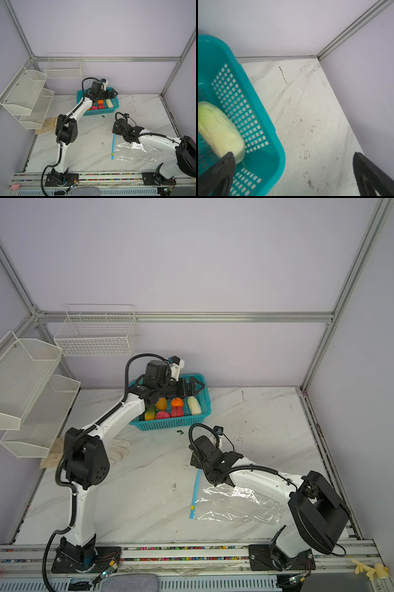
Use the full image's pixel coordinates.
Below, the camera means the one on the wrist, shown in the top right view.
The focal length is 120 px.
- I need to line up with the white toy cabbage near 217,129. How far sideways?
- 140 mm to the left
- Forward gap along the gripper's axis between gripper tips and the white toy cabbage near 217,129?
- 105 mm
